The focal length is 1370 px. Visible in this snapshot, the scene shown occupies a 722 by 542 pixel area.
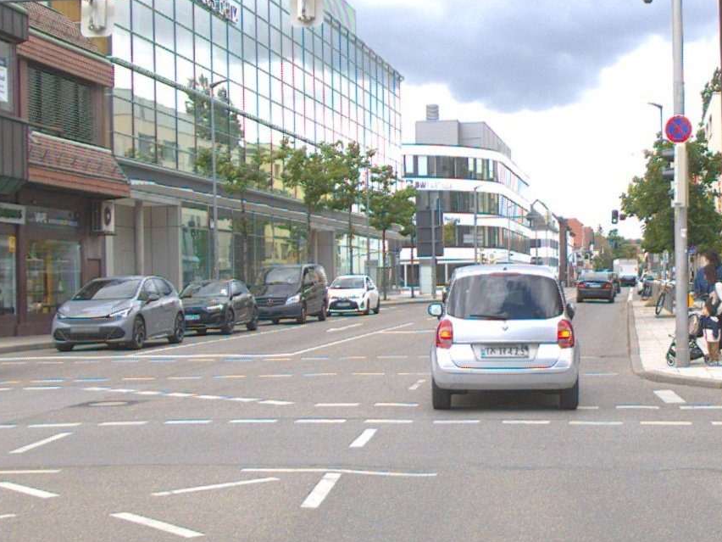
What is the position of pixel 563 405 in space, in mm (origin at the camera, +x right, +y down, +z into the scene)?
(2288, 1465, 15413)

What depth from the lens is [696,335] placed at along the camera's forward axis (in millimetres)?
20699

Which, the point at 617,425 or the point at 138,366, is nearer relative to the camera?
the point at 617,425

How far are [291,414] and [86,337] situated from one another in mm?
15594

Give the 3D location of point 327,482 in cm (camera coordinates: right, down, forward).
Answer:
(-24, 146, 999)

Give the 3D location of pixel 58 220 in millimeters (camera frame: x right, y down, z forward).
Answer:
(-8208, -1326, 38491)

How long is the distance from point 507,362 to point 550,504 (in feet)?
18.0

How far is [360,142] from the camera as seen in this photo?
7121 cm

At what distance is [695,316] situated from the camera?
21016 mm

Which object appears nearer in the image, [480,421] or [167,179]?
[480,421]

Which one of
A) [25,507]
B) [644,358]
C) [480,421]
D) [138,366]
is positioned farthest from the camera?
[138,366]

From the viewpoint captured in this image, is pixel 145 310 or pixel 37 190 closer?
pixel 145 310

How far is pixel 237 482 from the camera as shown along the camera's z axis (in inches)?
401

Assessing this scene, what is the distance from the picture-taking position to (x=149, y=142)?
53058mm

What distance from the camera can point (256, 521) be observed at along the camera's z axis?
8.49 m

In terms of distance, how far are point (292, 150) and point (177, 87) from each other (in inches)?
288

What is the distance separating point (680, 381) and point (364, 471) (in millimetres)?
8561

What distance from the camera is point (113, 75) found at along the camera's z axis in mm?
41761

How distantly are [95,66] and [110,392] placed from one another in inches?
896

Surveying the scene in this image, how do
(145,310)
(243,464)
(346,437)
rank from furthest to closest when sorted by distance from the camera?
(145,310) > (346,437) > (243,464)

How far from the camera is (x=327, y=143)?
62.4 metres

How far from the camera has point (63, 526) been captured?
859 cm

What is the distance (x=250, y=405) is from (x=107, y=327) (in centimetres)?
1403
